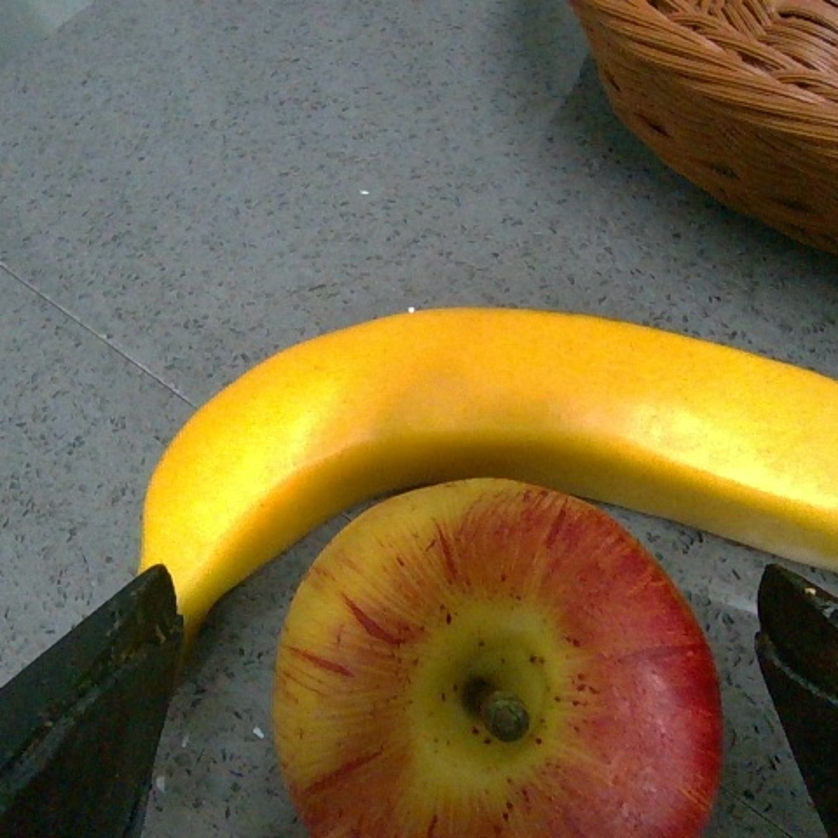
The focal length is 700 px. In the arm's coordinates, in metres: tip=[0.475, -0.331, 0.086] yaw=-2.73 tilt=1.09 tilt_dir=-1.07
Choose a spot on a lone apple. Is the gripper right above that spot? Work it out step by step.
Lone apple: at (496, 683)
Going straight down, the gripper lands at: (452, 576)
Error right in the picture ≈ 0.006 m
Error up in the picture ≈ -0.014 m
Picture right, in the arm's axes = (cos(yaw), sin(yaw)) = (cos(-2.73), sin(-2.73)) = (-0.916, -0.400)
Picture up, in the arm's axes = (-sin(yaw), cos(yaw)) = (0.400, -0.916)
Move = error right × picture right + error up × picture up = 0.006 × (-0.916, -0.400) + (-0.014) × (0.400, -0.916) = (-0.011, 0.010) m
New position = tip + move = (0.475, -0.331) + (-0.011, 0.010) = (0.464, -0.321) m
Distance to move = √((-0.011)² + 0.010²) = 0.015 m
Lined up (within 0.02 m)? 0.015 < 0.02, so yes
